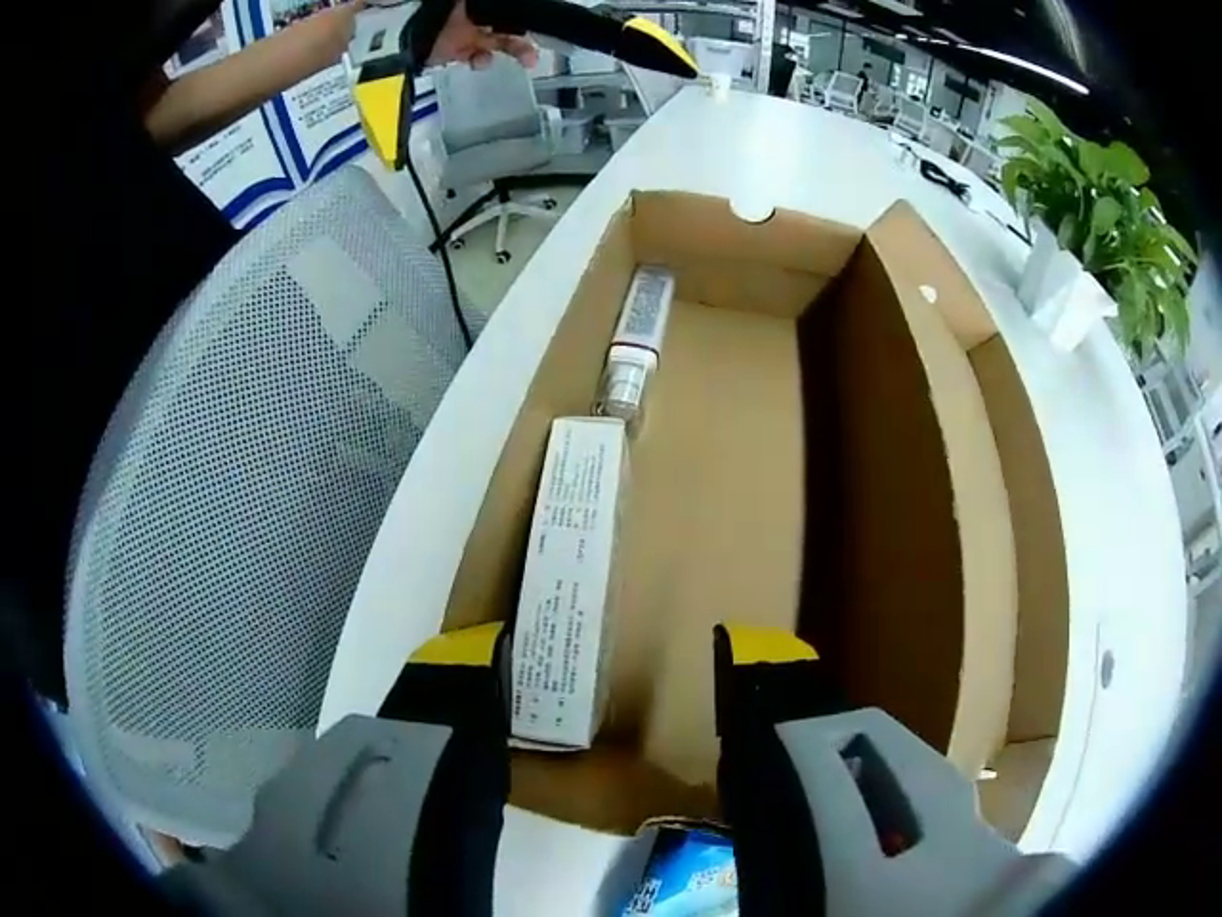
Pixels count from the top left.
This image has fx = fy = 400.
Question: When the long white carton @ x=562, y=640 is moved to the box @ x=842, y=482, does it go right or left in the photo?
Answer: right

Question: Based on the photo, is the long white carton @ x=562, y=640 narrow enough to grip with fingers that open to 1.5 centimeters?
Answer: No.

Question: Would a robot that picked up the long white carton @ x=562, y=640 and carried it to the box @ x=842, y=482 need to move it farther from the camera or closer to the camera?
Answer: farther

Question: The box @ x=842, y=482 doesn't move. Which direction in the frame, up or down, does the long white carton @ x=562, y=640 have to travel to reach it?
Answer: up

